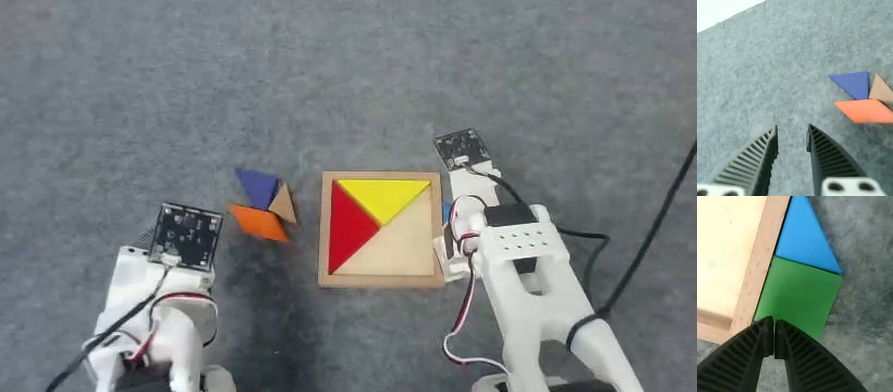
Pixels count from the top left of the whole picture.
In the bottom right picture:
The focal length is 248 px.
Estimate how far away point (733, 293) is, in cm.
13.1
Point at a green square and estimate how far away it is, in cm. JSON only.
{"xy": [799, 294], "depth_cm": 12.4}
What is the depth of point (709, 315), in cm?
13.4
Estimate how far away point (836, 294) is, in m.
0.124
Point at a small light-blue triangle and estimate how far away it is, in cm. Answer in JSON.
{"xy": [804, 231], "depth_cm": 11.6}
